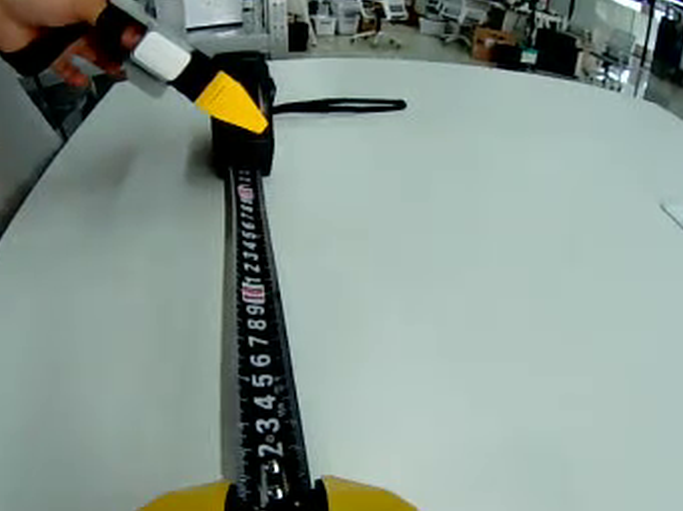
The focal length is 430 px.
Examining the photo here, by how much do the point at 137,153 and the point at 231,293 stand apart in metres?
0.22

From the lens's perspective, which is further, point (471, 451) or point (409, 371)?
point (409, 371)

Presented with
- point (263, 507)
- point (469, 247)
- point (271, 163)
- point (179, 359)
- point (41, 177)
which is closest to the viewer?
point (263, 507)

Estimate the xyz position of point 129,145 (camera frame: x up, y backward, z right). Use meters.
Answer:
(0.106, -0.351, -0.194)

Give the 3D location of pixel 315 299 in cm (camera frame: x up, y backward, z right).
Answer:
(-2.2, -21.1, -1.3)

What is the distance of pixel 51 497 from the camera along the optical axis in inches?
4.49

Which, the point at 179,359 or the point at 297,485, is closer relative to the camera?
the point at 297,485

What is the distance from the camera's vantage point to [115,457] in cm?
13.4

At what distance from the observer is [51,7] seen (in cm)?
18.4

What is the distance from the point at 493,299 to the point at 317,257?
0.331 feet

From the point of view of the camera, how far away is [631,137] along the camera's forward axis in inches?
20.06

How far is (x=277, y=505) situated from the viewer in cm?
10.9

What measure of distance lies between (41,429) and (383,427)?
5.75 inches

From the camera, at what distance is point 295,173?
0.31 m

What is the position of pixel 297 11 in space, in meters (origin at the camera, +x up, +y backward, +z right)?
(2.603, -3.959, -0.378)

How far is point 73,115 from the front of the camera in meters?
1.30

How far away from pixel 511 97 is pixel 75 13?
1.773 feet

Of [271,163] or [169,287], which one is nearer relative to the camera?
[169,287]

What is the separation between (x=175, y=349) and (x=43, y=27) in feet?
0.76

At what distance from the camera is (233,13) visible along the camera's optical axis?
108.7 cm

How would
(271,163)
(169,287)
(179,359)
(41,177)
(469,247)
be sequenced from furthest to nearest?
(41,177) → (271,163) → (469,247) → (169,287) → (179,359)

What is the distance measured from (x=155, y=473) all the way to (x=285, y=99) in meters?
0.41

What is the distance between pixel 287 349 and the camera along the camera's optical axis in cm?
16.8
